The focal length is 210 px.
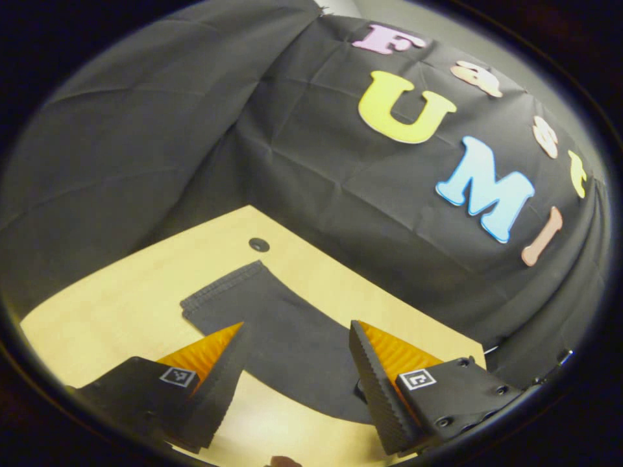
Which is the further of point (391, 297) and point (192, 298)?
point (391, 297)

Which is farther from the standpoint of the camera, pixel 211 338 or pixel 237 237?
pixel 237 237

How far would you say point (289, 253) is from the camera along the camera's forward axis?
0.550 m

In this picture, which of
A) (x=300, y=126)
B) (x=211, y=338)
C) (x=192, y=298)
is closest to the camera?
(x=211, y=338)

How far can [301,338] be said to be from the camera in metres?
0.337

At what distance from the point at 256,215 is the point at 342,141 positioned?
1.446 feet

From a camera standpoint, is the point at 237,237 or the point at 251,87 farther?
the point at 251,87

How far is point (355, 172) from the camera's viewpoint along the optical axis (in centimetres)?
70.6

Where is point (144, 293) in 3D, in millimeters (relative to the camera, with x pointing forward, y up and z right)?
(261, -121, -294)

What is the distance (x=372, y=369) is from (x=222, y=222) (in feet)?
1.773

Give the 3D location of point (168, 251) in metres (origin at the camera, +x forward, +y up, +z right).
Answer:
(0.359, -0.044, -0.302)

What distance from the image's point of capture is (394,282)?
2.451 feet

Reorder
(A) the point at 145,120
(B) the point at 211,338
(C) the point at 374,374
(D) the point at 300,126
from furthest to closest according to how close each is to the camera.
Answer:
(D) the point at 300,126, (A) the point at 145,120, (B) the point at 211,338, (C) the point at 374,374

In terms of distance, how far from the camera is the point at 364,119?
0.634m

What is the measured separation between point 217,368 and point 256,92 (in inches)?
45.20

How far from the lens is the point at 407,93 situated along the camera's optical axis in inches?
20.87

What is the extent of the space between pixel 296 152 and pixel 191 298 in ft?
2.362

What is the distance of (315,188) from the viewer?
30.87 inches

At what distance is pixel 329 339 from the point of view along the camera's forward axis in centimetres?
35.8

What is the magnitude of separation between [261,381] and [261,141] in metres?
0.977

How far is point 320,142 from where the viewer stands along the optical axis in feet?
2.397

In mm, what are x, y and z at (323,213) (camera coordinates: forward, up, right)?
(791, 87, 47)

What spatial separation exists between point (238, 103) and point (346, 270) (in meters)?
1.025
